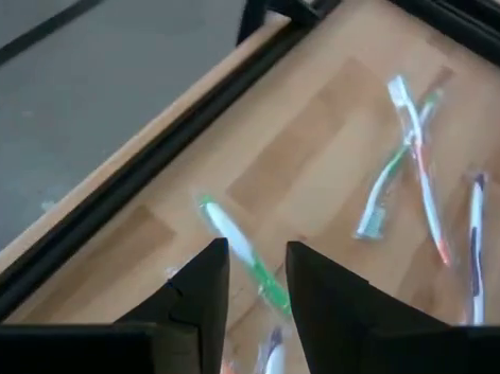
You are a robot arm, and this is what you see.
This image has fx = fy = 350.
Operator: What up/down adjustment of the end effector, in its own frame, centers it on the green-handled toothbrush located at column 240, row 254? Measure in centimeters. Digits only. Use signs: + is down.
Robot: 8.1
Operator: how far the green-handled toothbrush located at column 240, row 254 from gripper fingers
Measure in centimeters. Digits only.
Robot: 16.2
